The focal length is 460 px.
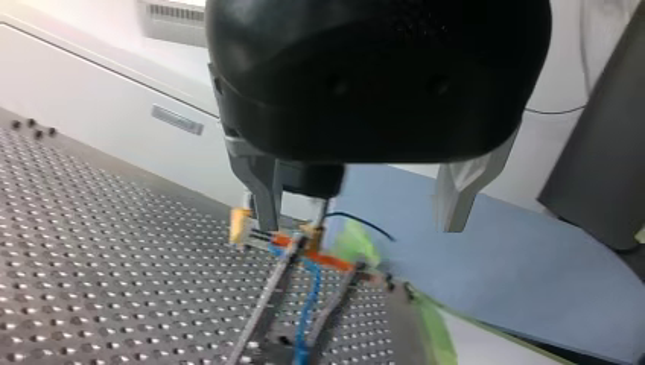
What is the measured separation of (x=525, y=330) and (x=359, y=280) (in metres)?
0.608

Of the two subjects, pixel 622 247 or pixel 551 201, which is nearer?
pixel 622 247

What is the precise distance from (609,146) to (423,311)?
805 millimetres

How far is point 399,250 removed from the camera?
791 mm

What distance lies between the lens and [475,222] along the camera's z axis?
37.91 inches

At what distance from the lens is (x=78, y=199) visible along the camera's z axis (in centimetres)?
48.0

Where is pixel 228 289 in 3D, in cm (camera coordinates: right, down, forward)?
(-9.5, 8.9, 44.5)

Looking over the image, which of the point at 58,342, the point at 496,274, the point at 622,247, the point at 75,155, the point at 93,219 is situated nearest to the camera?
the point at 58,342

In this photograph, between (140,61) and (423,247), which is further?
(140,61)

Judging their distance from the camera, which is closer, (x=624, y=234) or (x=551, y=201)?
(x=624, y=234)

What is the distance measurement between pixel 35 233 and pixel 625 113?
1.215 meters

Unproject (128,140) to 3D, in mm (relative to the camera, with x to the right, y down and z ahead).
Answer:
(-470, -133, 1095)

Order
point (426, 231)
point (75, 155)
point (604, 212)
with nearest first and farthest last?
point (75, 155) → point (426, 231) → point (604, 212)

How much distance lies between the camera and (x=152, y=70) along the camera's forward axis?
3.468 ft

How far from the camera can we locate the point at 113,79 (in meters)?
1.059

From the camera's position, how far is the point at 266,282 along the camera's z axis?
486 millimetres

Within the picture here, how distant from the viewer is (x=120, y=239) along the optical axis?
0.444 meters

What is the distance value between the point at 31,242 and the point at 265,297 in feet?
0.982

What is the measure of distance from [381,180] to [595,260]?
1.553ft

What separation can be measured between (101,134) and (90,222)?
2.416ft

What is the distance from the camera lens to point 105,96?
1070 millimetres

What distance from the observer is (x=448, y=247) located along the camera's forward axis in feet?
2.762

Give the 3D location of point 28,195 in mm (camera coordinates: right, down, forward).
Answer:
(-288, -1, 446)
